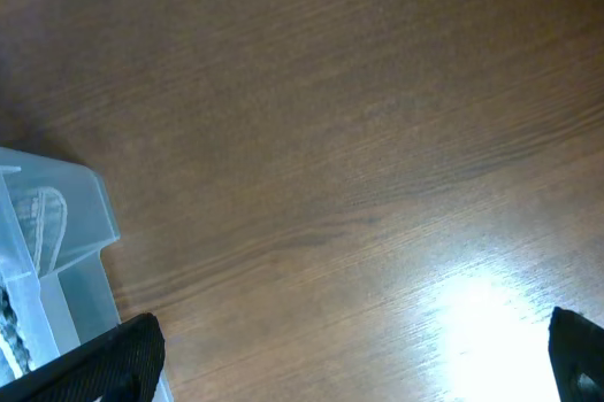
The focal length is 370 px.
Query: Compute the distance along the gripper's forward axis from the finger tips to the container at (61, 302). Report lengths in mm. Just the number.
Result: 92
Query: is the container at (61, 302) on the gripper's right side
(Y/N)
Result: N
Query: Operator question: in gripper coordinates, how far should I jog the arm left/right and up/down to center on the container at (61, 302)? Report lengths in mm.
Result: left 158, then down 69
